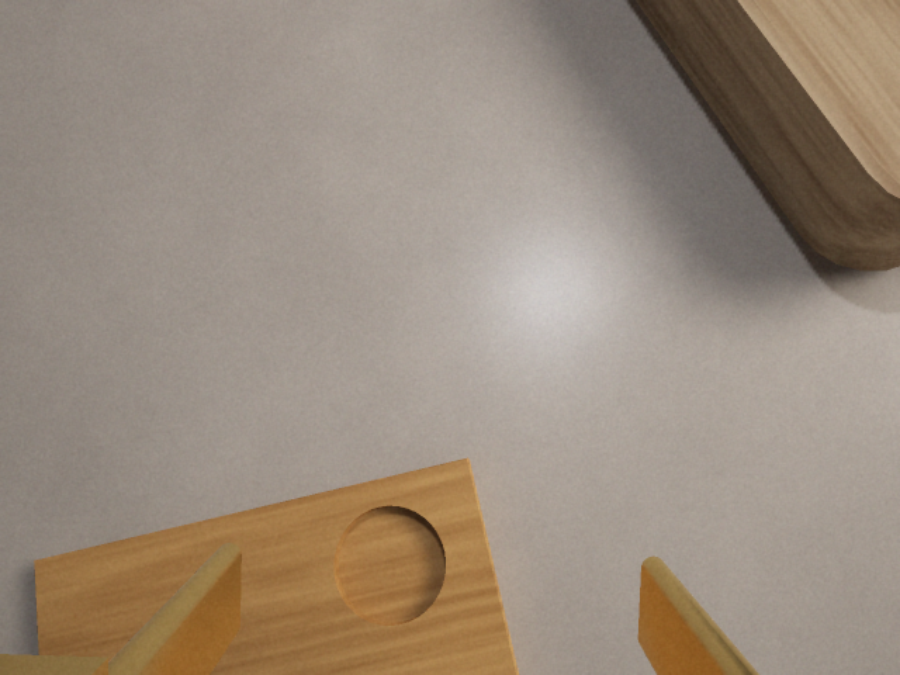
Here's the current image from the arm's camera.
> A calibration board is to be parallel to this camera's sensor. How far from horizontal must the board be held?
15°
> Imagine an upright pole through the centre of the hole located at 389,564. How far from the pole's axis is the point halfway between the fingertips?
1.0 inches
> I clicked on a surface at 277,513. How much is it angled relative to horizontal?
0°
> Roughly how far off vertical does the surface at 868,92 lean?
90°
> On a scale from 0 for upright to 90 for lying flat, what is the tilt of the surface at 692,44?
0°
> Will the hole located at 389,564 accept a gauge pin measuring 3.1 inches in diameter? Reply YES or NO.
NO
